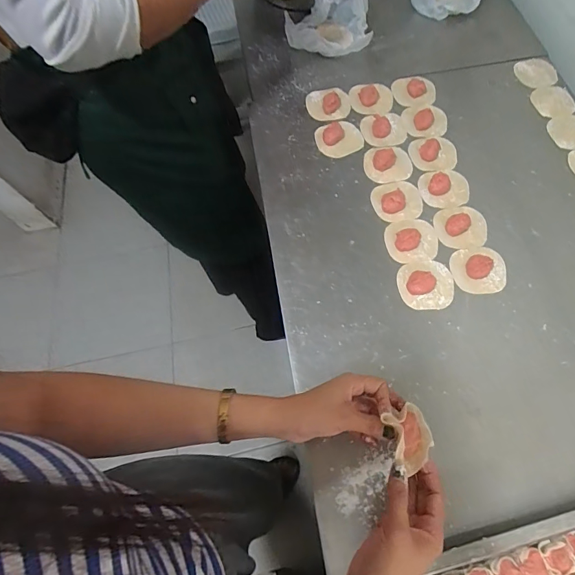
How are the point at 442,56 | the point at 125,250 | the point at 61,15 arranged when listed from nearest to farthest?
the point at 61,15 < the point at 442,56 < the point at 125,250

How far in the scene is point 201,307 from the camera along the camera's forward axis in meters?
1.461

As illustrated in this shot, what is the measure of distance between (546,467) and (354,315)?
0.998ft

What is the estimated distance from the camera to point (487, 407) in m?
0.481

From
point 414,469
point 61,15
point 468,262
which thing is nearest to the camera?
point 414,469

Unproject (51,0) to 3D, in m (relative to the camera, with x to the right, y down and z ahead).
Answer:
(-0.223, -0.283, 0.434)

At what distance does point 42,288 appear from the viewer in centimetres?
163.5

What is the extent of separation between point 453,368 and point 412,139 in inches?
15.46

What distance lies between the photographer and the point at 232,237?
2.734ft

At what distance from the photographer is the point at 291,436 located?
415 millimetres

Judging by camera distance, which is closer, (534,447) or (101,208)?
(534,447)

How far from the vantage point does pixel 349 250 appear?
1.944 feet

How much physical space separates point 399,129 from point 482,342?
38.8 centimetres

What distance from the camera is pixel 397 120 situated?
0.670m

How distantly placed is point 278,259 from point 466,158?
1.186 ft

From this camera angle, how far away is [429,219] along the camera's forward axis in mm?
591

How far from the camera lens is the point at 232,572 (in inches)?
14.86

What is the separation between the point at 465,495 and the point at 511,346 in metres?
0.197

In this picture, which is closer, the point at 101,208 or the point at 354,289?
the point at 354,289

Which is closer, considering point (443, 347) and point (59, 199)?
point (443, 347)

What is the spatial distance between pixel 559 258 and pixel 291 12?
0.755m

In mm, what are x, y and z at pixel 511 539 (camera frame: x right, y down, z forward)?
(227, 254, 375)

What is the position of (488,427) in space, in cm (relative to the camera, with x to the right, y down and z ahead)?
(25.7, 17.7, 47.3)
